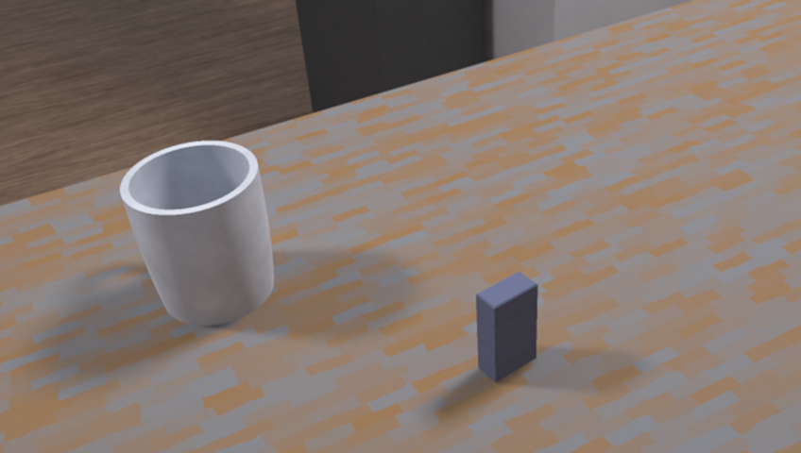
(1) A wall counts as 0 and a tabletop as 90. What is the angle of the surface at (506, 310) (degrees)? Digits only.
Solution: 0
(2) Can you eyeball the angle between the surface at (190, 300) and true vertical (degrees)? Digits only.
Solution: 5
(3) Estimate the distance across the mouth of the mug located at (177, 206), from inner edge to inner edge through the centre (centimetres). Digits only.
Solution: 7
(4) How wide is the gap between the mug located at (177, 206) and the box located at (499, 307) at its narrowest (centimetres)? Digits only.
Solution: 15
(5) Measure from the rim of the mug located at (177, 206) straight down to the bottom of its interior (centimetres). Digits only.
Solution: 8
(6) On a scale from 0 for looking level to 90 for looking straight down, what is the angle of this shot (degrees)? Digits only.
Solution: 36
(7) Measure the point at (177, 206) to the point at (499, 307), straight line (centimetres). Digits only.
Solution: 24
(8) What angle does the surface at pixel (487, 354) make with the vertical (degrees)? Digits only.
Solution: 0
